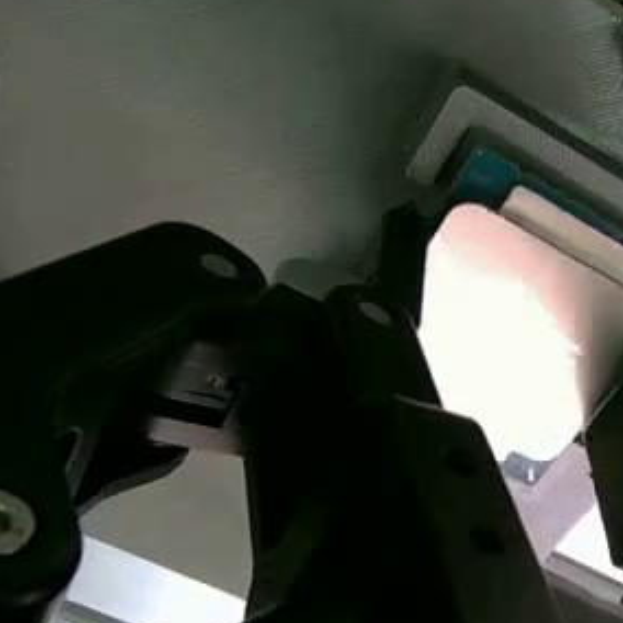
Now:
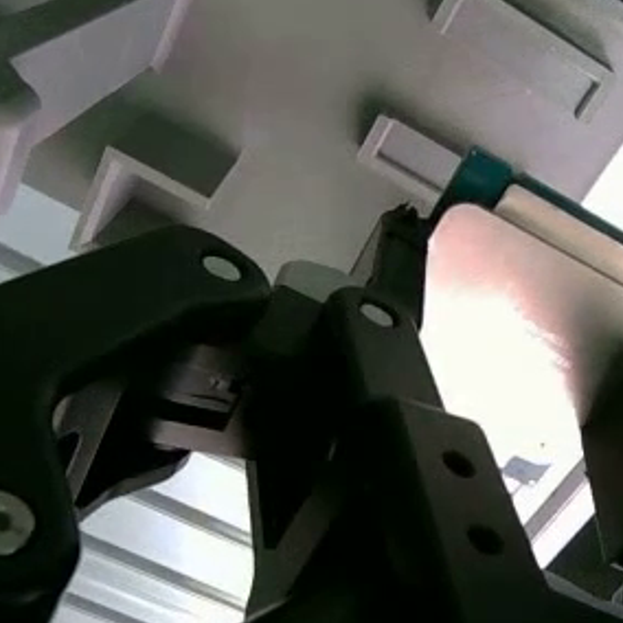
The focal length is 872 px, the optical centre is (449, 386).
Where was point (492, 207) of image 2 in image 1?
moved
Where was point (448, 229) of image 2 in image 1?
moved
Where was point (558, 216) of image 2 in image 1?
moved
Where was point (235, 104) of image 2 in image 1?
hidden
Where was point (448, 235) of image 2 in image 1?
moved
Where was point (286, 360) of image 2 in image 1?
on the gripper
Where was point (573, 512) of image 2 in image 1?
out of view
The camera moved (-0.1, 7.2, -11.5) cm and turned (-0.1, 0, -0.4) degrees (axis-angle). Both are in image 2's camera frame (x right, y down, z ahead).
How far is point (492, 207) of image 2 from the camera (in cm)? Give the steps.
In image 1: it moved, so can't triangulate
Estimated depth ~ 14.6 cm
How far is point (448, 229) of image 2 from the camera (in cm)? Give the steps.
In image 1: it moved, so can't triangulate
Estimated depth ~ 14.1 cm
